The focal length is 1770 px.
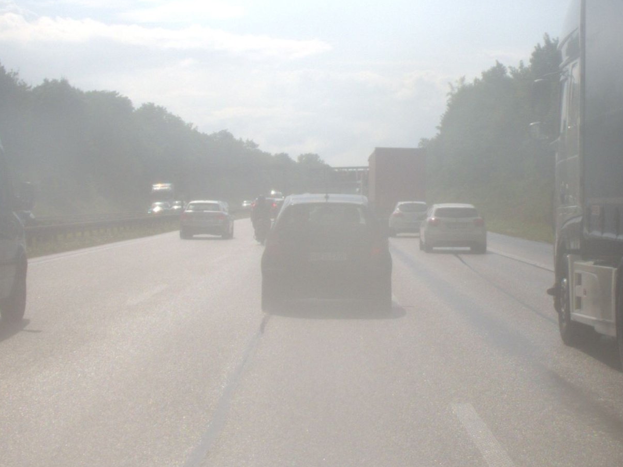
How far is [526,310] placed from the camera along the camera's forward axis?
2456cm

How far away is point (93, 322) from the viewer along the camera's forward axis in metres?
21.6

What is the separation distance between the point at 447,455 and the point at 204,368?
5.31 m

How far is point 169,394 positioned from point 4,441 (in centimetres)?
287

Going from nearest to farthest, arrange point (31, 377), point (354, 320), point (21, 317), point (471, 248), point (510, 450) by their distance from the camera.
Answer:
point (510, 450) < point (31, 377) < point (21, 317) < point (354, 320) < point (471, 248)

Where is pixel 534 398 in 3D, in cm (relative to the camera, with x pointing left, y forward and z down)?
(-174, 1383, 128)

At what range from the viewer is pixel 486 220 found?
50123mm

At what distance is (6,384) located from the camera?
1464 centimetres

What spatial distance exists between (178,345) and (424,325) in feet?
13.1

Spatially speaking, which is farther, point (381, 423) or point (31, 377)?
point (31, 377)

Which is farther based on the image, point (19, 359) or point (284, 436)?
point (19, 359)

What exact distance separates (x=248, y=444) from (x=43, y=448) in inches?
50.3

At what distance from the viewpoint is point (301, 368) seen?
16.0 metres

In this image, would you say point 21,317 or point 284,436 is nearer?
point 284,436

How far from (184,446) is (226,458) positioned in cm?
79

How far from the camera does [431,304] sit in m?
26.0

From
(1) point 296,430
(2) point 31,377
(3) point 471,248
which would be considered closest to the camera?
(1) point 296,430

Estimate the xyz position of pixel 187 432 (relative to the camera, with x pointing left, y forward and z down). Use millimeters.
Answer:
(825, 11837, 1315)

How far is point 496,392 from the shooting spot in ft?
46.2

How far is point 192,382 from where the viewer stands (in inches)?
580

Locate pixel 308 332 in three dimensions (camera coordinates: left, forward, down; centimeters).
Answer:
(4, 2038, 112)

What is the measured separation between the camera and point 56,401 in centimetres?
1335

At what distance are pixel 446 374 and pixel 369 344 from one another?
126 inches
